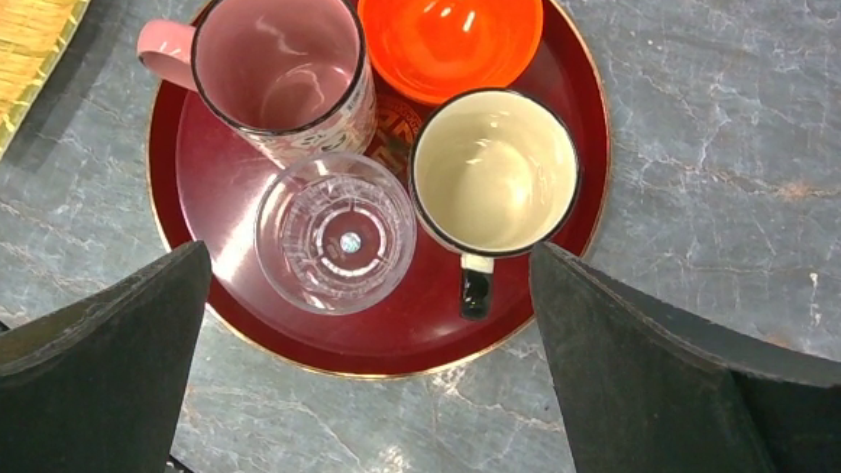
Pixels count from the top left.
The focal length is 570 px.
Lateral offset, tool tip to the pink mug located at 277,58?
Maybe 2.3 inches to the left.
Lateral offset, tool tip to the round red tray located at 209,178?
Maybe 4.4 inches to the left.
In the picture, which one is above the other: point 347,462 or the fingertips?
The fingertips appear above point 347,462 in the picture.
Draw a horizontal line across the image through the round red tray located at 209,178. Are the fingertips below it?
Yes.
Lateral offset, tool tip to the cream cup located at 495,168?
Maybe 3.2 inches to the right.
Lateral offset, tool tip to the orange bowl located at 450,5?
Maybe 2.1 inches to the right.
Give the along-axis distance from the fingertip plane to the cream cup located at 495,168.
Approx. 6.4 inches.
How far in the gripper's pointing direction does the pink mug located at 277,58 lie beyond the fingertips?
About 8.1 inches, forward only.
